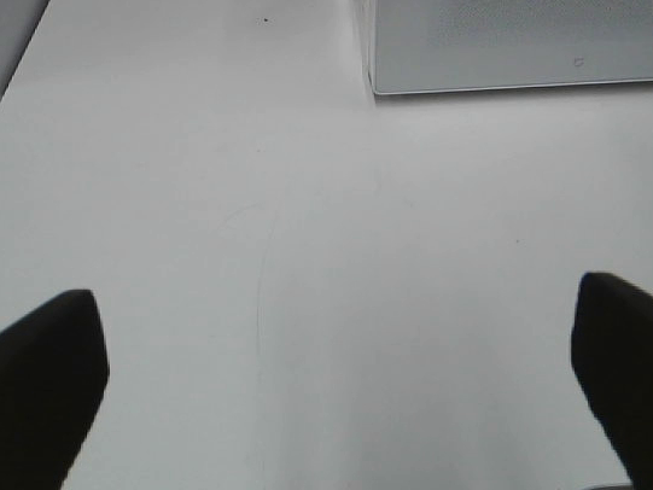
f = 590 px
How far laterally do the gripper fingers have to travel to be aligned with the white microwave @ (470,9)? Right: 10.7 cm.
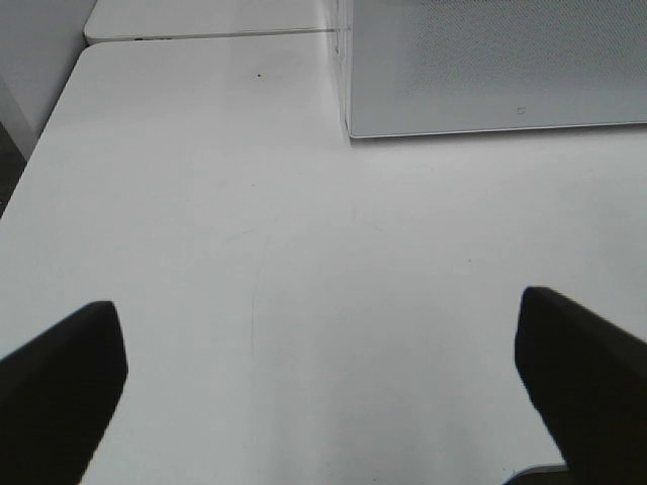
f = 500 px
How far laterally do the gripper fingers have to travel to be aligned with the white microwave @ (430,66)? Right: 10.7 cm.
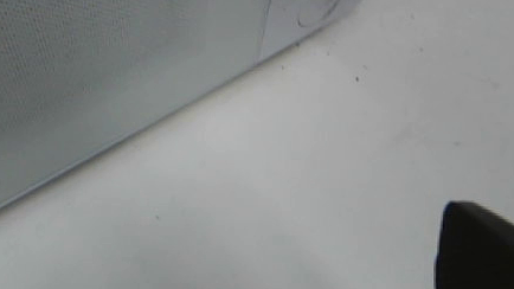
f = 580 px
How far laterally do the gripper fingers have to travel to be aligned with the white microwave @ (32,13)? Left: 7.2 cm.
